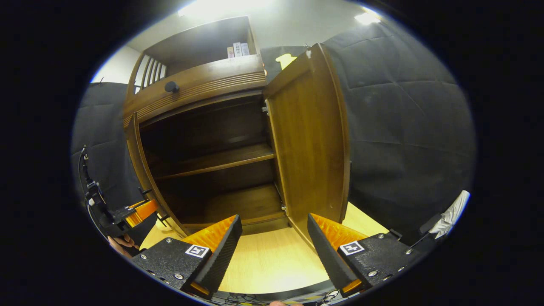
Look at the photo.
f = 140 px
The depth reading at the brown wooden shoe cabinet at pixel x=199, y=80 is two hundred seventy-seven millimetres.
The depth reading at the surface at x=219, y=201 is six hundred sixty-one millimetres.
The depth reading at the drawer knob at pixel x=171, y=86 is two hundred forty-two millimetres.
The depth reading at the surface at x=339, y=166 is one hundred forty-three millimetres.
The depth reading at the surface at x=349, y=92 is six hundred seventy-nine millimetres.
